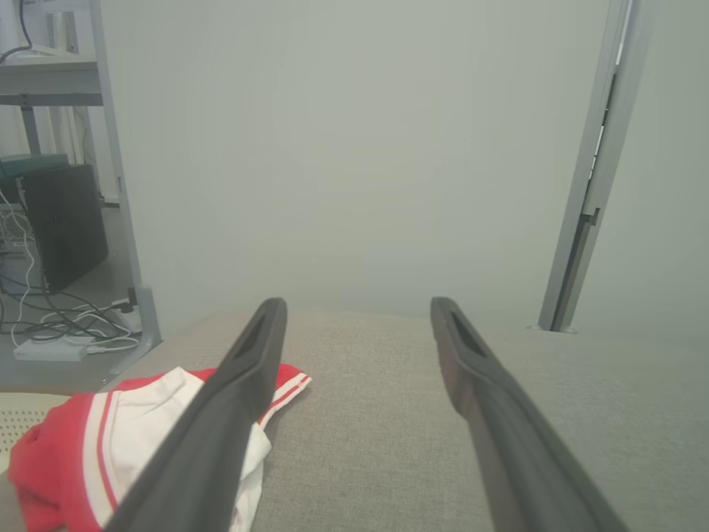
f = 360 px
> Determine whether the surface at (94, 292) is positioned at a distance of less than 2 meters from the camera. Return JSON.
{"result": true}
> Is the surface at (353, 487) less than 0.1 meters away from where the picture was taken? Return JSON.
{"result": false}
> Verify: the surface at (35, 149) has smaller depth from the camera than the garment at (128, 428). Return JSON.
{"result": false}
> Between the surface at (243, 102) and the garment at (128, 428), how far is it? (in meters) No need to be exact. Return JSON.
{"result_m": 0.67}
> Give me the range from the camera to the surface at (67, 286). (in meters) No need to be exact. Return JSON.
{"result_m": 1.54}
> Could you work out the distance between the surface at (67, 286) and the surface at (35, 149)? (in meters) No need to be exact. Return JSON.
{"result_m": 0.67}
